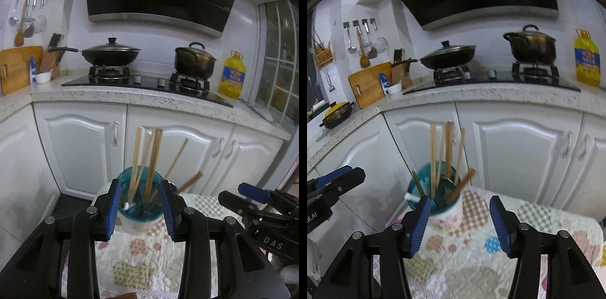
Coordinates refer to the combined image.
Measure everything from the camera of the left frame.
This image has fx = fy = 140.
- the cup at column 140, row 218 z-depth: 24.7 centimeters
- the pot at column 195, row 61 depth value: 55.2 centimeters
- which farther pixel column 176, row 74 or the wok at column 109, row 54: Pixel column 176, row 74
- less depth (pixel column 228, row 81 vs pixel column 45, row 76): Pixel column 45, row 76
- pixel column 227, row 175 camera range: 68.8 centimeters
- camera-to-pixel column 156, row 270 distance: 23.6 centimeters
